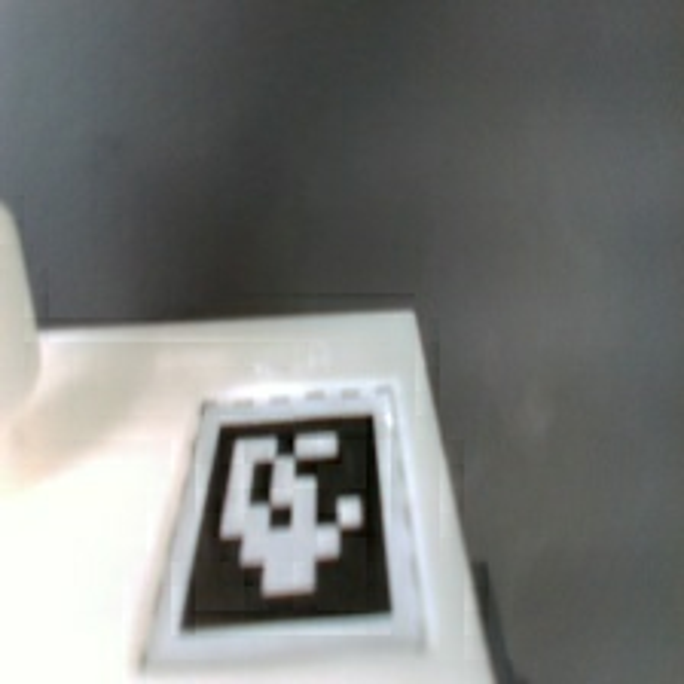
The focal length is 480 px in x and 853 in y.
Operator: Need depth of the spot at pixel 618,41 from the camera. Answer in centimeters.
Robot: It's about 12.4 centimeters away.
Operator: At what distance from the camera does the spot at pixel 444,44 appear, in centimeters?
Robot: The camera is 12.0 centimeters from the spot at pixel 444,44.
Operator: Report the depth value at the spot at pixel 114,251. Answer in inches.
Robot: 5.0 inches, roughly.
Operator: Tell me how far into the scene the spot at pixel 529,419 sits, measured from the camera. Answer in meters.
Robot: 0.148 meters or so.
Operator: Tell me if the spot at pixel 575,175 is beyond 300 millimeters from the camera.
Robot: no
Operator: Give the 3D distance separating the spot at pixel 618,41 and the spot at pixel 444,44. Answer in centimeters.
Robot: 4.5 centimeters or so.
